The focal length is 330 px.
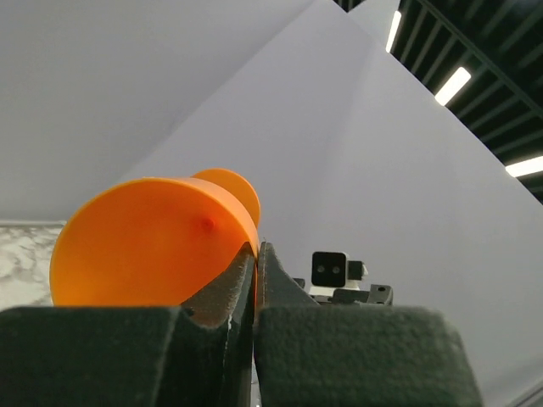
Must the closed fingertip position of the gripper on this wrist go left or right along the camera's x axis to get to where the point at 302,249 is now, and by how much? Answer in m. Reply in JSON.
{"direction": "right", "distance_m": 0.076}

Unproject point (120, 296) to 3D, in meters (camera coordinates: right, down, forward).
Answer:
(-0.073, 0.042, 0.157)

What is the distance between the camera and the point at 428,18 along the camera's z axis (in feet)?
8.133

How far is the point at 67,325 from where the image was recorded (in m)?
0.032

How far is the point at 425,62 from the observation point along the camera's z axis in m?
2.832

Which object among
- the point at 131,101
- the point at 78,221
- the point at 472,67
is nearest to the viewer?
the point at 78,221

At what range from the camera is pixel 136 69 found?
0.660 metres

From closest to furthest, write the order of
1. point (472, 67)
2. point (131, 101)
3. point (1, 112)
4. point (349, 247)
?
point (1, 112) < point (131, 101) < point (349, 247) < point (472, 67)

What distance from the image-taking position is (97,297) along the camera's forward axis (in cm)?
15.1

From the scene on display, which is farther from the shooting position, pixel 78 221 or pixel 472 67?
pixel 472 67

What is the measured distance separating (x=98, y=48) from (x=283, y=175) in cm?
46.9

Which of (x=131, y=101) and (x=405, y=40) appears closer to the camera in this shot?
(x=131, y=101)

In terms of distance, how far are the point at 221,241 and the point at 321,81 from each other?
747 mm

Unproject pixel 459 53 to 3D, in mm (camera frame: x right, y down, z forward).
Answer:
(1381, -1148, 2453)

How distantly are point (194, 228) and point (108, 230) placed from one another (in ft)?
0.135

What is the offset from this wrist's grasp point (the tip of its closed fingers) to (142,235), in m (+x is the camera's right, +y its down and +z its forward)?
(-0.060, -0.005, 0.018)

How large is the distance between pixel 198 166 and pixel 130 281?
0.765 meters

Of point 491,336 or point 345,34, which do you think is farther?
point 345,34

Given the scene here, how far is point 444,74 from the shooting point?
107.98 inches

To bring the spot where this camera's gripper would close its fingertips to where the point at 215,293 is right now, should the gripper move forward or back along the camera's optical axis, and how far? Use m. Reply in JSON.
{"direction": "back", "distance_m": 0.061}

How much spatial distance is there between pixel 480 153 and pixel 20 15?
87.1cm

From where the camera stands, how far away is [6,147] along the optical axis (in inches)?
23.87

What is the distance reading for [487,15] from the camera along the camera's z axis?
6.734ft

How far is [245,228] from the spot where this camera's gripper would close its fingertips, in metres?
0.011

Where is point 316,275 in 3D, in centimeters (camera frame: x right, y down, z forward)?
(4.9, 8.1, 39.5)

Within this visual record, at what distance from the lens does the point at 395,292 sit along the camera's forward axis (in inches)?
30.50

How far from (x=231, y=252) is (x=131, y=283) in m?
0.051
